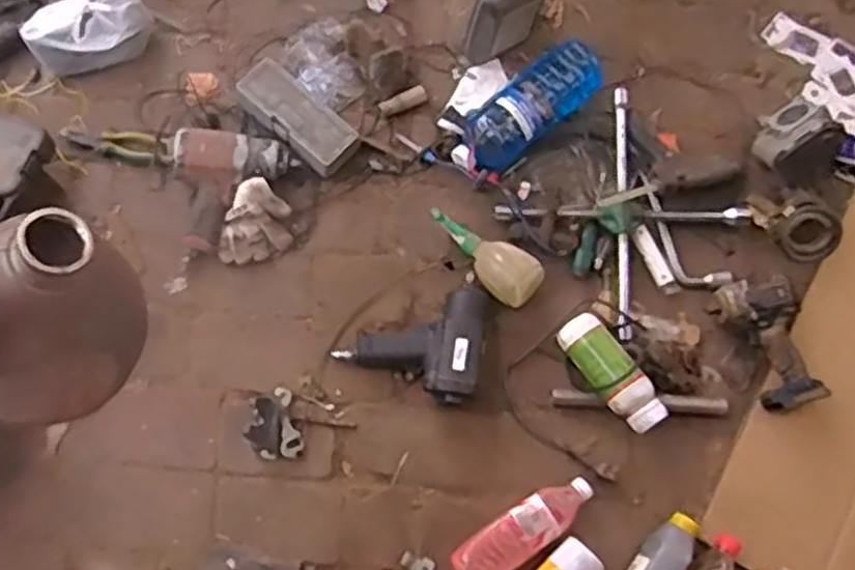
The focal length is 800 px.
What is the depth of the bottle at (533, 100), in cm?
125.0
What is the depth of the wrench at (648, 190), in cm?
126.3
